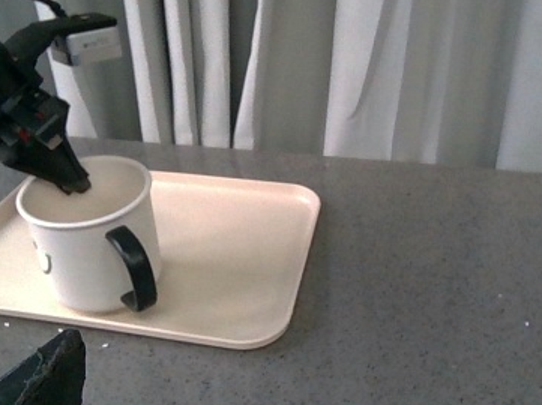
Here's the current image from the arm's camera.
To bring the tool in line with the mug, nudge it left.
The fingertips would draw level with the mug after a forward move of 0.26m.
